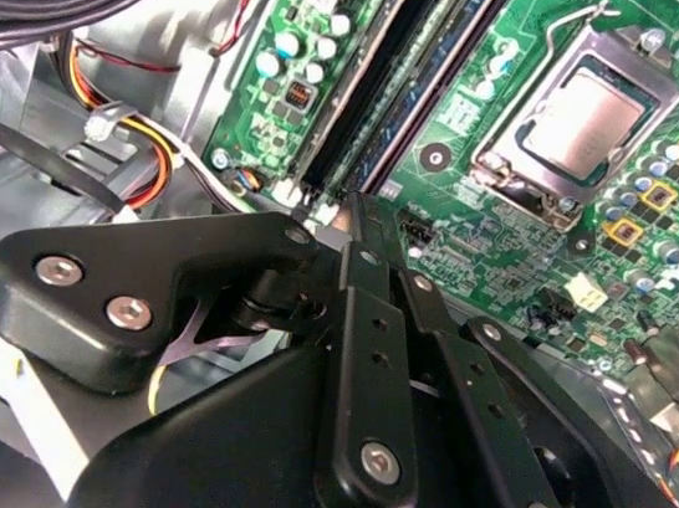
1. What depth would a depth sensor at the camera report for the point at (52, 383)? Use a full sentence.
The z-distance from the camera to the point at (52, 383) is 7.0 cm.
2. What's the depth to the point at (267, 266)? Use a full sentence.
In this image, the depth of the point at (267, 266) is roughly 11.0 cm.
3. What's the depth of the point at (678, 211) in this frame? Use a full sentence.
The estimated depth of the point at (678, 211) from the camera is 20.2 cm.
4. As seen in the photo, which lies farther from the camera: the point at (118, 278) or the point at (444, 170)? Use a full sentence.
From the camera's viewpoint, the farther of the point at (118, 278) and the point at (444, 170) is the point at (444, 170).
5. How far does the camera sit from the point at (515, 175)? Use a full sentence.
Relative to the camera, the point at (515, 175) sits at a depth of 19.4 cm.
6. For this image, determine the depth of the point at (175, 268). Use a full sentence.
The estimated depth of the point at (175, 268) from the camera is 8.8 cm.
